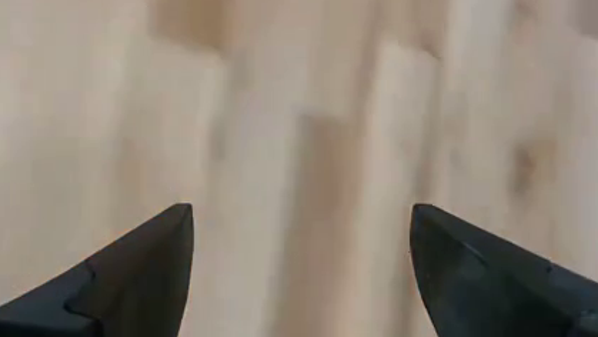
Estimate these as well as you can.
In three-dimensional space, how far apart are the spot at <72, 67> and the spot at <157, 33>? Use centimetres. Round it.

4 centimetres

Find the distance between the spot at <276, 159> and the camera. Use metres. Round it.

0.23 metres

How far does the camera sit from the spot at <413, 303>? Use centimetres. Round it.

26 centimetres

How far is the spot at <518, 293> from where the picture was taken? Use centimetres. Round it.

7 centimetres

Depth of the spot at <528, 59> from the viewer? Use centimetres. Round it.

30 centimetres

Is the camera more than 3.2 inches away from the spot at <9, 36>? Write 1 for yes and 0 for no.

1

